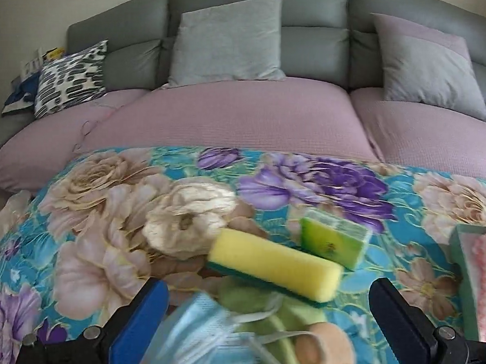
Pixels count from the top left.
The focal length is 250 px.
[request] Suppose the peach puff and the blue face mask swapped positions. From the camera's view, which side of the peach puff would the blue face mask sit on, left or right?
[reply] right
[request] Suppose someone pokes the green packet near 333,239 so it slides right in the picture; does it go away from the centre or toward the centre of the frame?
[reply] away from the centre
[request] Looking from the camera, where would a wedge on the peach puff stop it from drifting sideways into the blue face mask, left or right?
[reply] left
